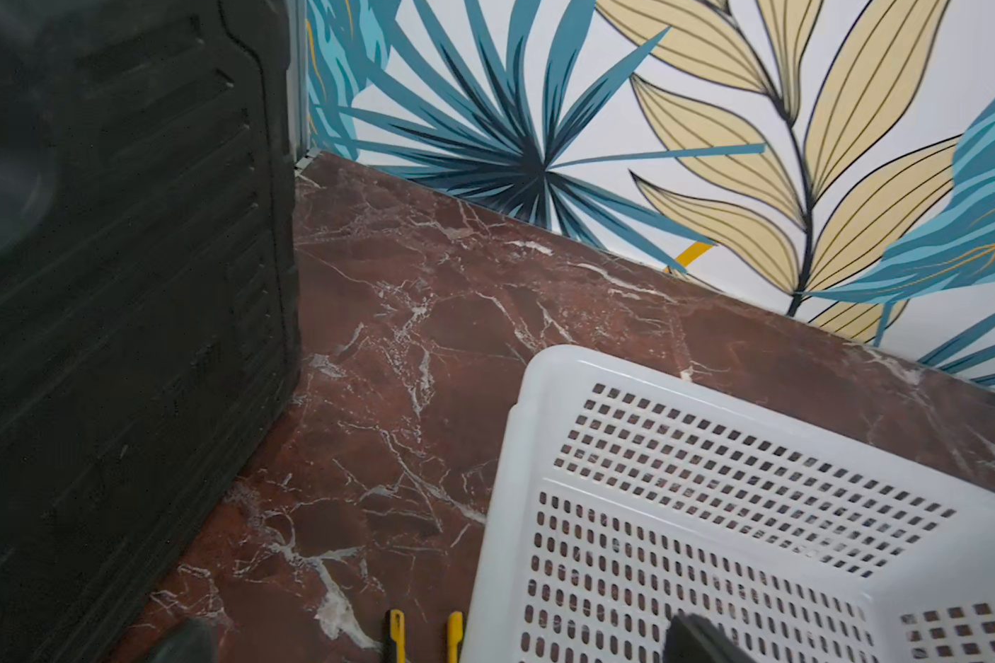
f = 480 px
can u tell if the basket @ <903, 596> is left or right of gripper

Right

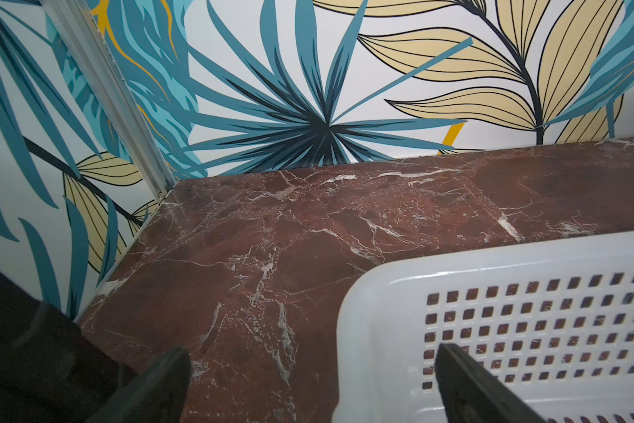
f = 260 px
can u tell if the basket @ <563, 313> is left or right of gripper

Right

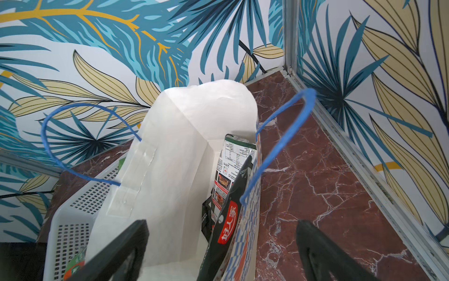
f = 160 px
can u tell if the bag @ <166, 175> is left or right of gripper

Left

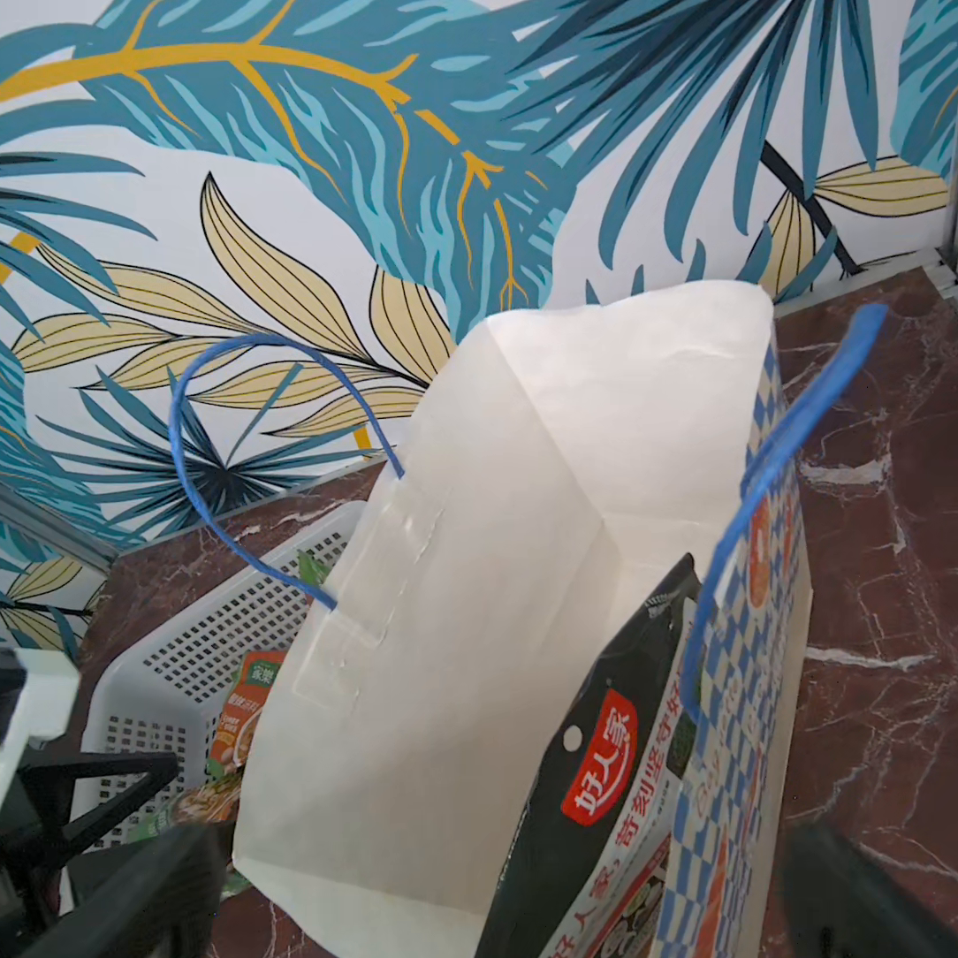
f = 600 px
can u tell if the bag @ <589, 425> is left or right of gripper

Right

